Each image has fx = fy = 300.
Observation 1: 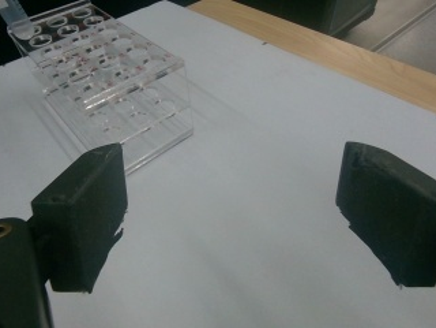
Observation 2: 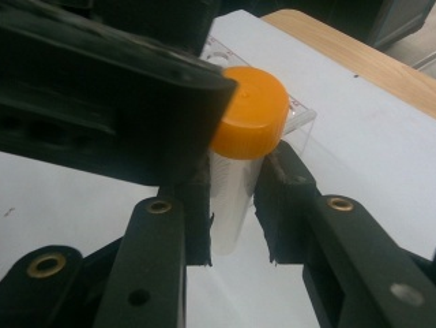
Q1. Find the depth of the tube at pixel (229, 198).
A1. In this image, the depth of the tube at pixel (229, 198) is roughly 9.6 cm.

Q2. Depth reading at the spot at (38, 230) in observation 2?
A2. The distance from the camera to the spot at (38, 230) in observation 2 is 21.2 cm.

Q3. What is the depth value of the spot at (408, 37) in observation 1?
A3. The spot at (408, 37) in observation 1 sits 173.7 cm from the camera.

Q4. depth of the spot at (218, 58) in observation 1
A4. The depth of the spot at (218, 58) in observation 1 is 34.2 cm.

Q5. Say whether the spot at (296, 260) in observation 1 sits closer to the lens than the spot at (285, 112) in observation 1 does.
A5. Yes.

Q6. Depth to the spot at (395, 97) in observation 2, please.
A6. The spot at (395, 97) in observation 2 sits 31.7 cm from the camera.

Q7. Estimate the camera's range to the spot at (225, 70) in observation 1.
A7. The camera depth at the spot at (225, 70) in observation 1 is 32.6 cm.

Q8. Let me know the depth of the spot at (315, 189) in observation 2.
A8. Looking through the camera, the spot at (315, 189) in observation 2 is about 7.7 cm away.

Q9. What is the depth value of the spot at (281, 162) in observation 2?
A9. The depth of the spot at (281, 162) in observation 2 is 8.5 cm.

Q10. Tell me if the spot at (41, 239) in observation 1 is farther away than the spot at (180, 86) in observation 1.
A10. No.

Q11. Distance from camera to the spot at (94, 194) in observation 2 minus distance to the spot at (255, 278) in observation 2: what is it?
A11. The distance from the camera to the spot at (94, 194) in observation 2 exceeds that to the spot at (255, 278) in observation 2 by 3.6 cm.

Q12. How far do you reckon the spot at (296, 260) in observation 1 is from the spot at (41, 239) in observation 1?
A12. The actual distance between the spot at (296, 260) in observation 1 and the spot at (41, 239) in observation 1 is close to 15.7 cm.

